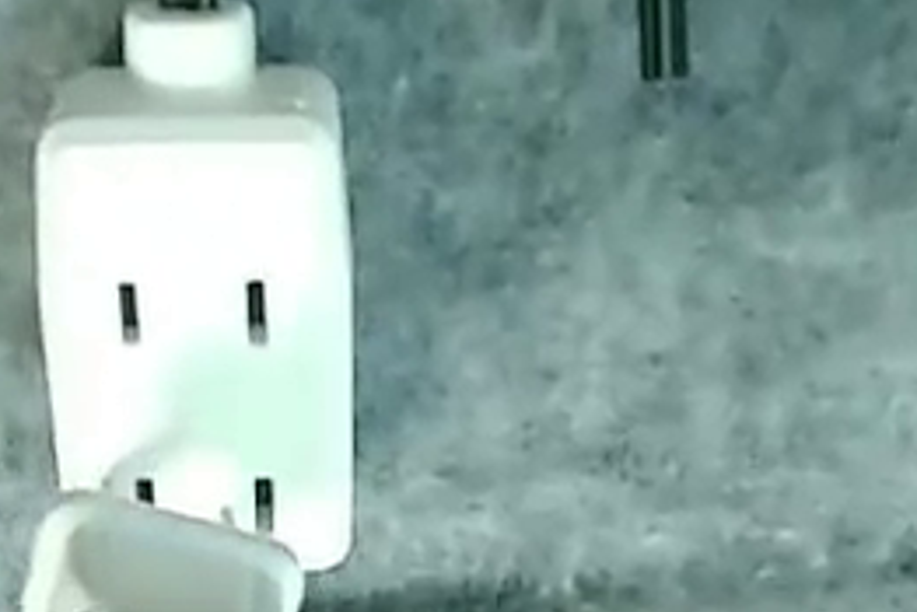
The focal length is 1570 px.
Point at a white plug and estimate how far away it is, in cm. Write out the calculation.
Position in the image: (190, 162)
Edges: (39, 294), (351, 284)
Size in pixels = √((351 - 39)² + (294 - 284)²) = 312 px
Real size ≈ 2.9 cm
Depth = focal length · real size / size in pixels = 1570 · 2.9 / 312 = 14.6 cm
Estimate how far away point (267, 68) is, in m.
0.147
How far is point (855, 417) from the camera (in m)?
0.167
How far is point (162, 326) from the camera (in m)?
0.147
